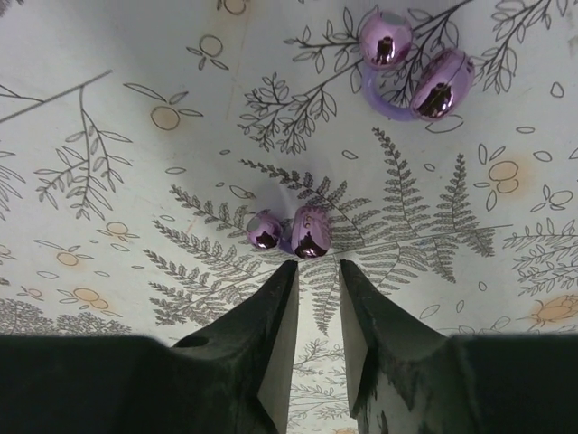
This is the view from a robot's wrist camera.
Are the camera and the point at (x=66, y=98) more than 300 millimetres apart? True or false?
false
The point at (x=492, y=259) is less than 60 millimetres from camera, true? True or false?
false
Tell me the distance between the point at (x=82, y=295) and the point at (x=284, y=240). (in mm)
105
Tell me the distance from the camera to the point at (x=422, y=177). (in mm)
124
How much distance lies between the point at (x=492, y=259) and the point at (x=104, y=316), point to point in mm?
179
Which one's further back, the point at (x=82, y=295) or the point at (x=284, y=240)?
point at (x=82, y=295)
How far away from the viewer does the point at (x=219, y=234) sit in mm?
151
In this picture, how far from the camera is the point at (x=104, y=316) in mm?
197
